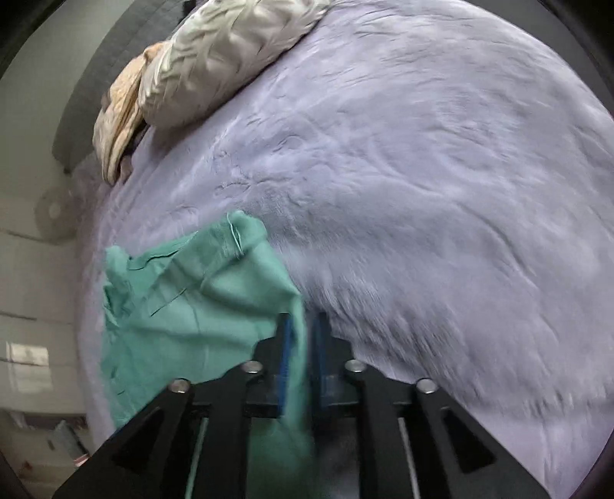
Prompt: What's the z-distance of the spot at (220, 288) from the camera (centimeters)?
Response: 13.1 cm

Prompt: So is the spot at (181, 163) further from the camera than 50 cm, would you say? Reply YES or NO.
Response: NO

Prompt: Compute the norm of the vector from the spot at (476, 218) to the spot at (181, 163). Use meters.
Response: 0.294 m

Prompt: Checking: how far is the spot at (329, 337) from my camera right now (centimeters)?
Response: 9.6 cm

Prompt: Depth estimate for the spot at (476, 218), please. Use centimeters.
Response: 7.9 cm

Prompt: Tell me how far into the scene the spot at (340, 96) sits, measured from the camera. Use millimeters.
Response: 129 mm

